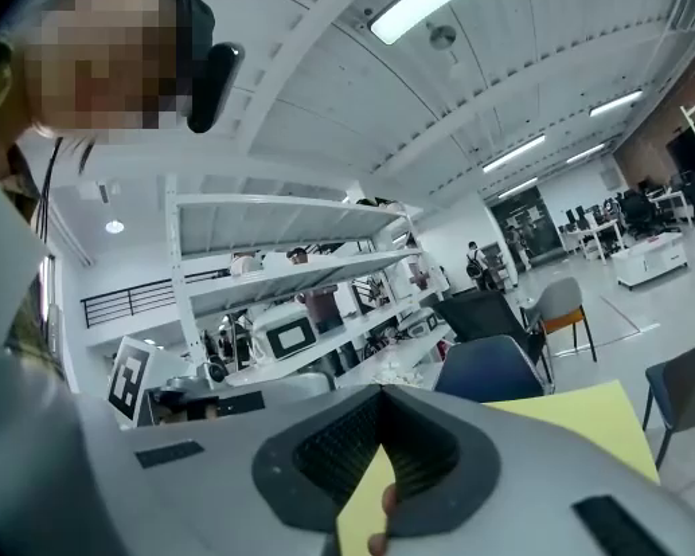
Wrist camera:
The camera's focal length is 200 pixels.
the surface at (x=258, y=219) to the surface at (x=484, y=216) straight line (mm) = 4989
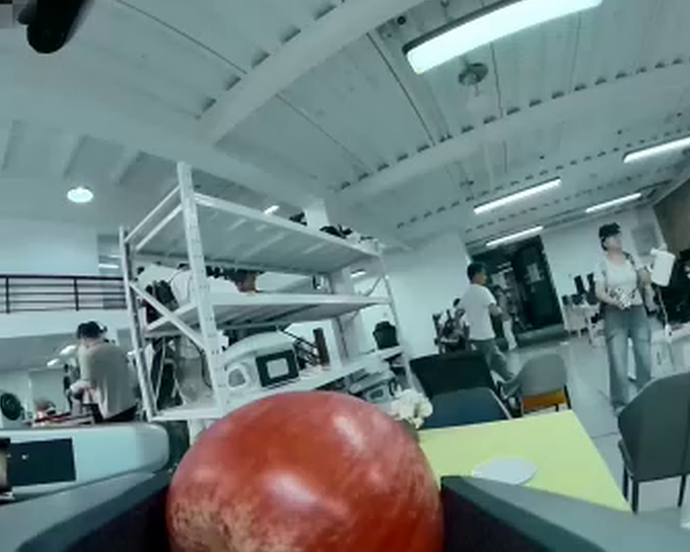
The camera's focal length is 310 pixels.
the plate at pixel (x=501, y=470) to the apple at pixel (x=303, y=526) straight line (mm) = 847
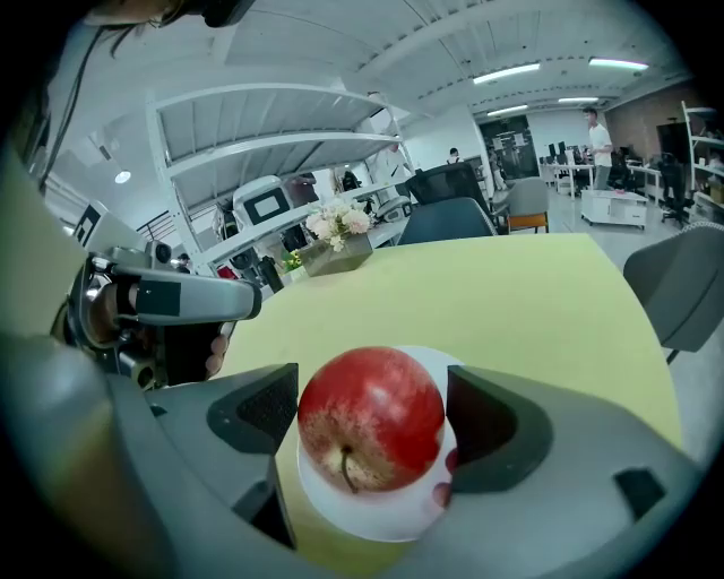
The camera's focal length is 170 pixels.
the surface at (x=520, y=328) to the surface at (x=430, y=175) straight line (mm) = 1020
